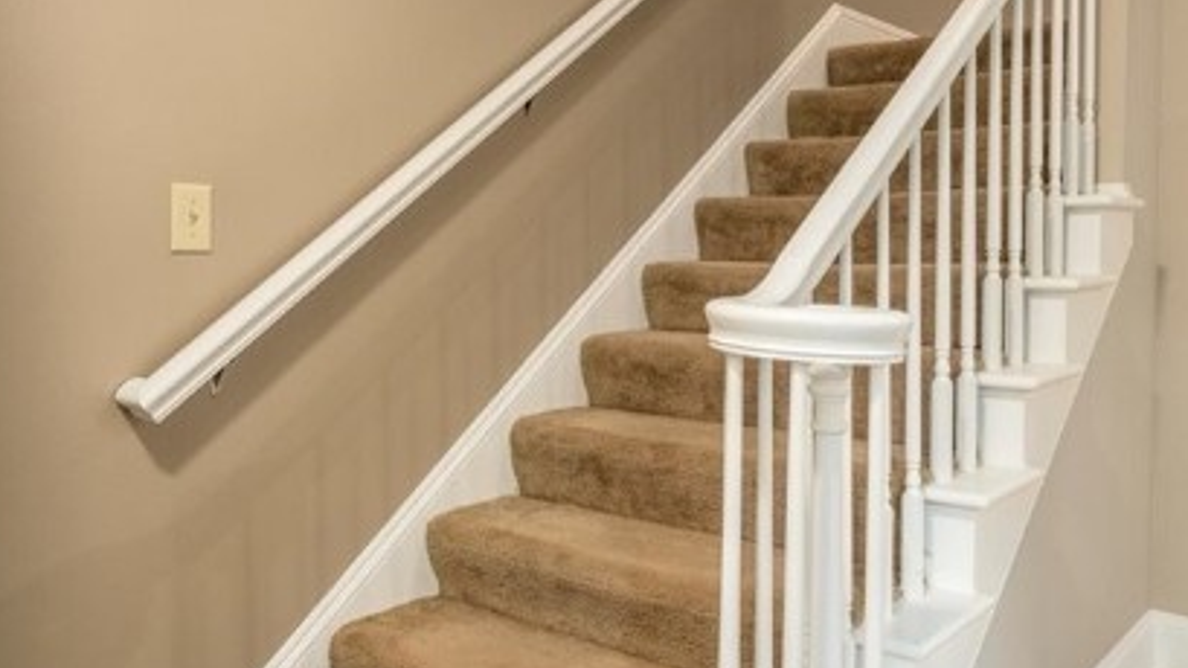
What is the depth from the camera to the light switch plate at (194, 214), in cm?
187.4
